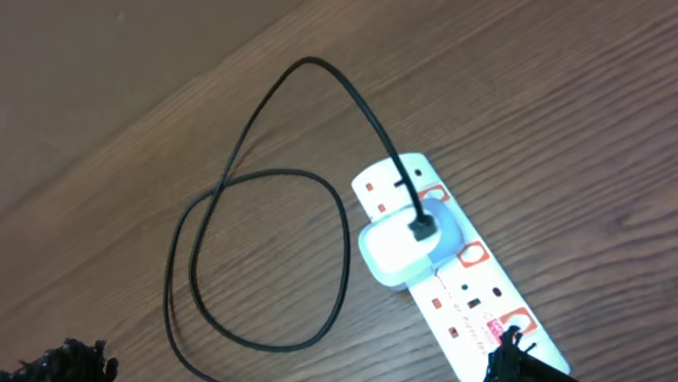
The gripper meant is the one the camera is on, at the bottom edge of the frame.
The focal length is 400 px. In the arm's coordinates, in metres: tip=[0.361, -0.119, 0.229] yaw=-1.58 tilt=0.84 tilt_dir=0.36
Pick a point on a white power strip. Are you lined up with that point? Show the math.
White power strip: at (470, 301)
Going straight down, the gripper lands at: (415, 362)
Gap right in the image ≈ 0.044 m
Gap up in the image ≈ 0.040 m
Image right, in the arm's axes = (cos(yaw), sin(yaw)) = (cos(-1.58), sin(-1.58)) = (-0.009, -1.000)
Image up, in the arm's axes = (-sin(yaw), cos(yaw)) = (1.000, -0.009)
Move = gap right * image right + gap up * image up = 0.044 * (-0.009, -1.000) + 0.040 * (1.000, -0.009) = (0.040, -0.044) m
Target = tip + move = (0.361, -0.119) + (0.040, -0.044) = (0.401, -0.163) m
Distance to move = sqrt(0.040^2 + (-0.044)^2) = 0.059 m
Lined up (within 0.02 m)? 0.059 >= 0.02, so no
